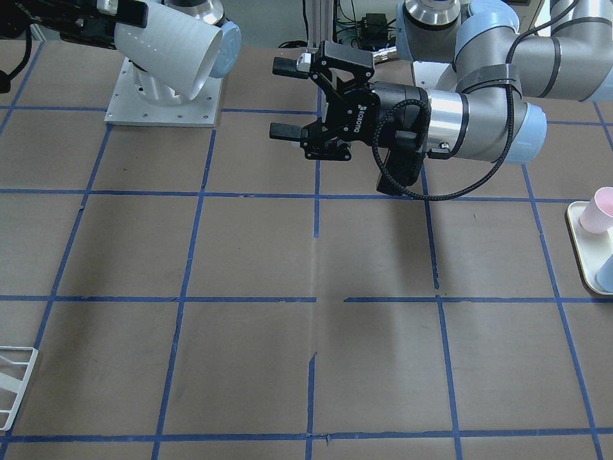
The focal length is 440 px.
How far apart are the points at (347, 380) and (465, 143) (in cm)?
46.7
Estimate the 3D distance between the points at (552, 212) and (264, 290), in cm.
64.2
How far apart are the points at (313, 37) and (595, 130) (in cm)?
74.9
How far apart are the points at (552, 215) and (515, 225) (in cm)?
9.4
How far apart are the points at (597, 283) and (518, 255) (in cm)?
15.7
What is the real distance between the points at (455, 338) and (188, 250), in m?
0.549
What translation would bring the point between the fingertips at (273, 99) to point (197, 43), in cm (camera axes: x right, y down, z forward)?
-5.9, -3.0, -8.1
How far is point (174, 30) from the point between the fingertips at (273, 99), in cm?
12.3
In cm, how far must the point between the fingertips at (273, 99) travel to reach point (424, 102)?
17.3
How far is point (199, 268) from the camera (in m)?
0.871
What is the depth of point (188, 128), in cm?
104.5
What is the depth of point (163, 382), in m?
0.765
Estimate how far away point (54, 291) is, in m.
0.834
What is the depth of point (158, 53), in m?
0.428
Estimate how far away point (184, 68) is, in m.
0.432
